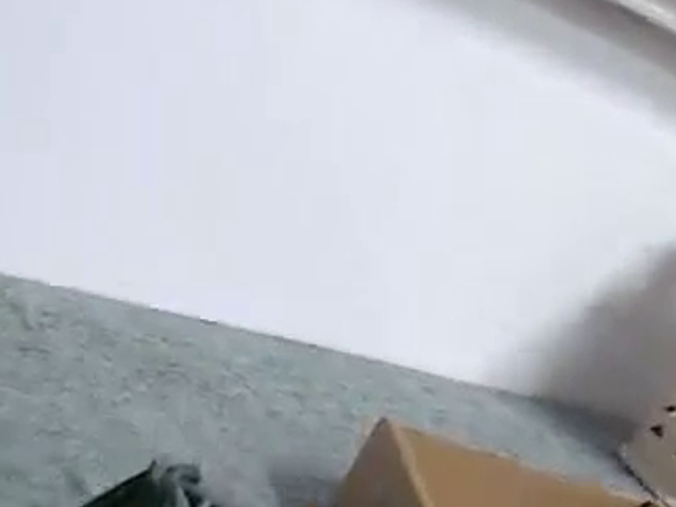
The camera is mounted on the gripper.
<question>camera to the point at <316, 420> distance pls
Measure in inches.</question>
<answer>It's 18.8 inches away.</answer>
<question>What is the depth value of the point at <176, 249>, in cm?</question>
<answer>Around 49.8 centimeters.</answer>
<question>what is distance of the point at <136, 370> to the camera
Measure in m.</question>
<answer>It's roughly 0.440 meters from the lens.</answer>
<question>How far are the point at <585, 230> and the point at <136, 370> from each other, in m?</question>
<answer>~0.297 meters</answer>
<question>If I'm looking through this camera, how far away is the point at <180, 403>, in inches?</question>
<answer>Close to 17.0 inches.</answer>
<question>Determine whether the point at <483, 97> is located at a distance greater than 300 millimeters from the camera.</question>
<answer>Yes</answer>
